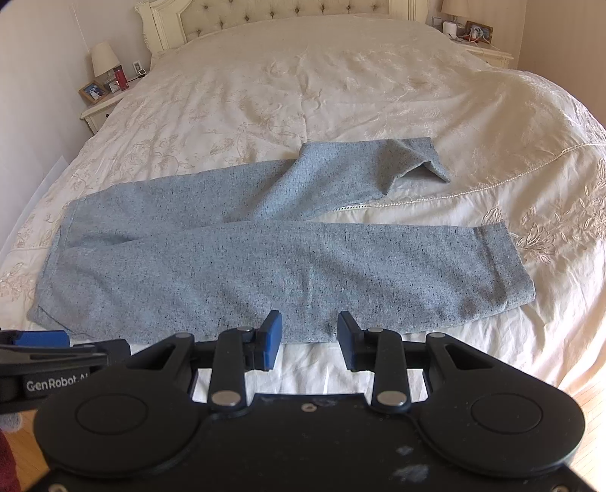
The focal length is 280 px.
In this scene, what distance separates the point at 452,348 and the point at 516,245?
0.409m

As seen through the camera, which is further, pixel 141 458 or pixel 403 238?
pixel 403 238

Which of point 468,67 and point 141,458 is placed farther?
point 468,67

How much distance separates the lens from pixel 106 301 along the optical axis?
1.261 feet

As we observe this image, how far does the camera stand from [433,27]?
1.492 m

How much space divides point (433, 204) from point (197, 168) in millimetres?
481

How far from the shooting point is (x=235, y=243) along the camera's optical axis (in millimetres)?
422

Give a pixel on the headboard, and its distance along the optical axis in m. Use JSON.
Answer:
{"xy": [264, 14], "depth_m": 1.400}

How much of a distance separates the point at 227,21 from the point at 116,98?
0.917 m

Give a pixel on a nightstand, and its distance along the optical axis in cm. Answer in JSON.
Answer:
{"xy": [100, 110], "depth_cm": 143.4}

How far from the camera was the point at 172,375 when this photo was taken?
61 mm

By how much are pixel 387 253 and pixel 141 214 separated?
471mm

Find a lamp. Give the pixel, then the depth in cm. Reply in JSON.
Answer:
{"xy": [103, 56], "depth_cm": 127.9}

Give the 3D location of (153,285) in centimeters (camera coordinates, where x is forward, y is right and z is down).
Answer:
(39.4, -24.6, 6.2)

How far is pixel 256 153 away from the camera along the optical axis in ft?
1.879

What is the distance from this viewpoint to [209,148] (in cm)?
61.0

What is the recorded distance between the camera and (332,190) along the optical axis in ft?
1.561

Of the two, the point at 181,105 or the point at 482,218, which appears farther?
the point at 181,105

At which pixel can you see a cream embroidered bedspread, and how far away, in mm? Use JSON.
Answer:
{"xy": [341, 94], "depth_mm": 717}

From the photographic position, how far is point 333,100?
696 mm

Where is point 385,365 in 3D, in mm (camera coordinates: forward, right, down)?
(70, 20, 32)
